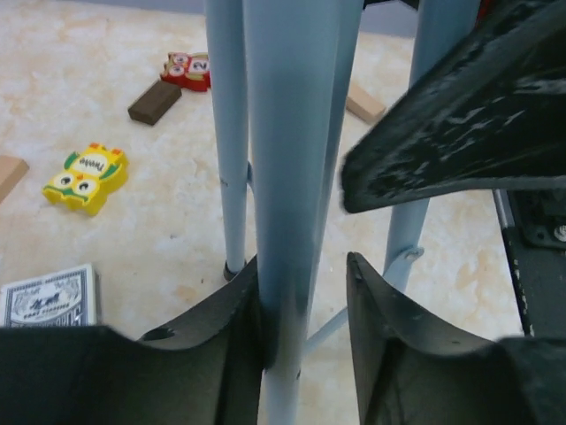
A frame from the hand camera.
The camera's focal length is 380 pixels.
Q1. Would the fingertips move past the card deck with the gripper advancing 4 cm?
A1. No

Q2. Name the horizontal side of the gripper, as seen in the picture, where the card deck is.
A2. left

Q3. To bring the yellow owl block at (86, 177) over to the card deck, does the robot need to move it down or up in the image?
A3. down

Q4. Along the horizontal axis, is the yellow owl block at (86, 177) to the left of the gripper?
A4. Yes

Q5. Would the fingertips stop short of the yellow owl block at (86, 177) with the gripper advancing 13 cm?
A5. Yes

